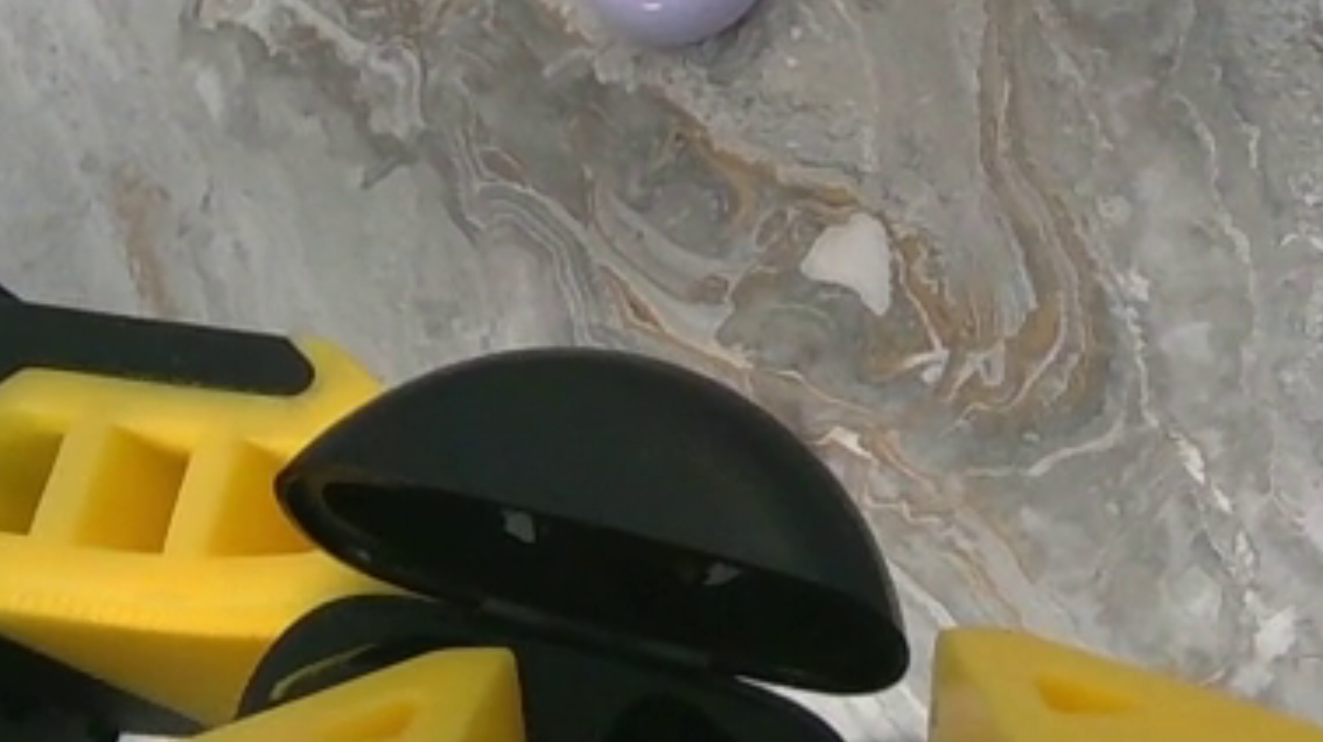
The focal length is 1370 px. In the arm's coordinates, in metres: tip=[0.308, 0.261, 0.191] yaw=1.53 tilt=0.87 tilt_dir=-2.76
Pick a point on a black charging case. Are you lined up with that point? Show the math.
Black charging case: pixel (607, 516)
Spot straight below the gripper: (755, 698)
Error right in the image ≈ -0.003 m
Error up in the image ≈ 0.012 m
Image right, in the arm's axes = (cos(yaw), sin(yaw)) = (cos(1.53), sin(1.53)) = (0.041, 0.999)
Image up, in the arm's axes = (-sin(yaw), cos(yaw)) = (-0.999, 0.041)
Move = error right · image right + error up · image up = -0.003 · (0.041, 0.999) + 0.012 · (-0.999, 0.041) = (-0.012, -0.003) m
Goal = tip + move = (0.308, 0.261) + (-0.012, -0.003) = (0.296, 0.258) m
Length of the move = √((-0.012)² + (-0.003)²) = 0.012 m
Lined up (within 0.02 m)? 0.012 < 0.02, so yes
